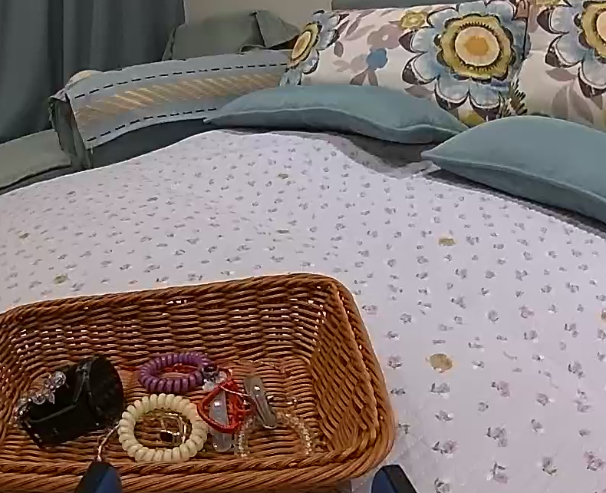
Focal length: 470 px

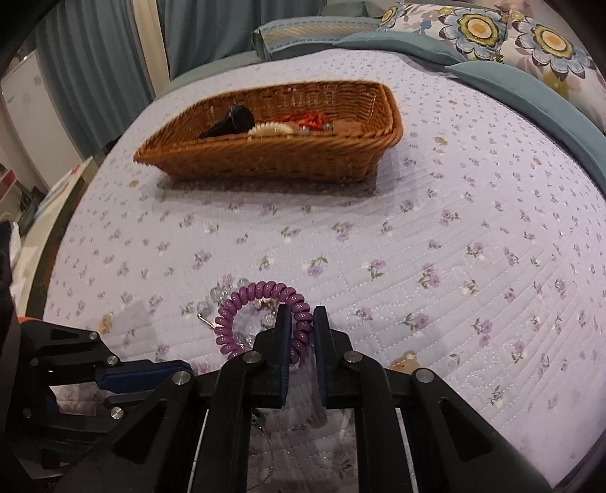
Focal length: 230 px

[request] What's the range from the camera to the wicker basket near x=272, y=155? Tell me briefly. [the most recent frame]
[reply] 0.180 meters, roughly.
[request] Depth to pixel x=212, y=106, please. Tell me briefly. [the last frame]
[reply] Roughly 0.300 meters from the viewpoint.
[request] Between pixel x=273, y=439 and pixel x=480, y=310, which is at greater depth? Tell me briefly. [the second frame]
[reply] That would be pixel x=480, y=310.
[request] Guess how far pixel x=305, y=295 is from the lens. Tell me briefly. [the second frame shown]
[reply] It's roughly 0.146 meters from the lens.
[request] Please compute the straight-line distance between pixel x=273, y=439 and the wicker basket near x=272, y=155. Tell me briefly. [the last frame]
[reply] approx 0.198 meters
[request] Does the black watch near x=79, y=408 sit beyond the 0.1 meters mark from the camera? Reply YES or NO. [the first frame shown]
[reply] YES
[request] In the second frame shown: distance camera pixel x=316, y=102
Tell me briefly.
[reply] Somewhere near 0.273 meters.
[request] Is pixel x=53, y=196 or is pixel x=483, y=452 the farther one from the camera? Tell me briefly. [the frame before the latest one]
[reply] I think pixel x=53, y=196.
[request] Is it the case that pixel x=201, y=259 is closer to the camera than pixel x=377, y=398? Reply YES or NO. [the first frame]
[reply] NO
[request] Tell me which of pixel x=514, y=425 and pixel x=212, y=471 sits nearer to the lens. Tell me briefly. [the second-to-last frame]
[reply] The nearer one is pixel x=212, y=471.
